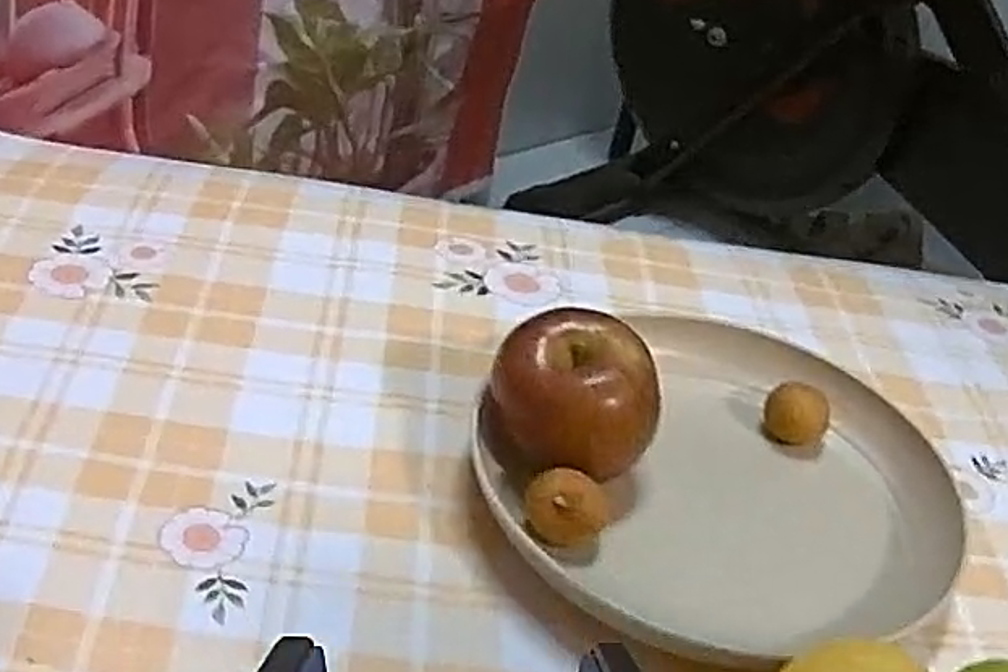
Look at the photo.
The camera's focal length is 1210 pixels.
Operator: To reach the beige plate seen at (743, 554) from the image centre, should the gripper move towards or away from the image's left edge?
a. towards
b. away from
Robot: b.
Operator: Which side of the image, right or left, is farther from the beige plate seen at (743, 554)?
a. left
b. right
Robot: a.
